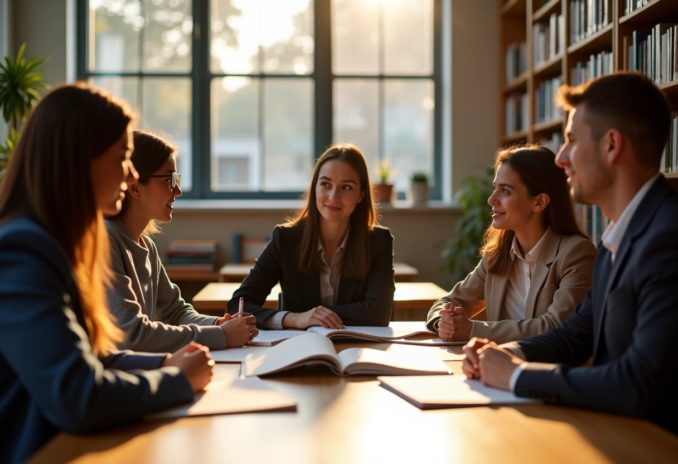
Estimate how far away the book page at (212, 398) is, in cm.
119.5
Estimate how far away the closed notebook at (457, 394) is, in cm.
128.0
